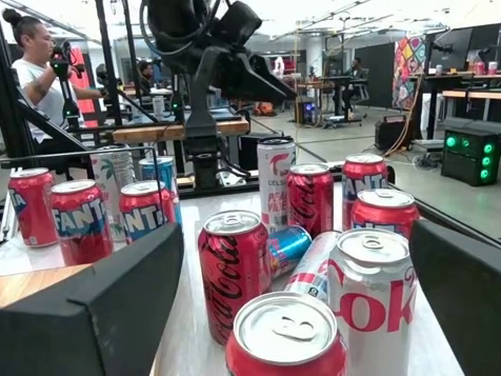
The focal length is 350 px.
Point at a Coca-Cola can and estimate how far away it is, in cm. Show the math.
Position in the image: (309, 177)
Edge pixels: (310, 163), (310, 235)
Size in the image = 235 − 163 = 72 px
True size ≈ 9.3 cm
Distance from the camera = focal length × true size / size in the image = 350 × 9.3 / 72 = 45.2 cm
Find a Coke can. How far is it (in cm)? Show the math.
Position in the image: (284, 343)
Edge pixels: (233, 333), (339, 333)
Size in the image = 339 − 233 = 106 px
True size ≈ 5.3 cm
Distance from the camera = focal length × true size / size in the image = 350 × 5.3 / 106 = 17.5 cm
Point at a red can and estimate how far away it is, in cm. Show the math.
Position in the image: (235, 259)
Edge pixels: (203, 279), (271, 272)
Size in the image = √((271 − 203)² + (279 − 272)²) = 68 px
True size ≈ 6.1 cm
Distance from the camera = focal length × true size / size in the image = 350 × 6.1 / 68 = 31.4 cm
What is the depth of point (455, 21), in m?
4.59
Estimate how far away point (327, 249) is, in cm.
39.0
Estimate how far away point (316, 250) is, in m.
0.39
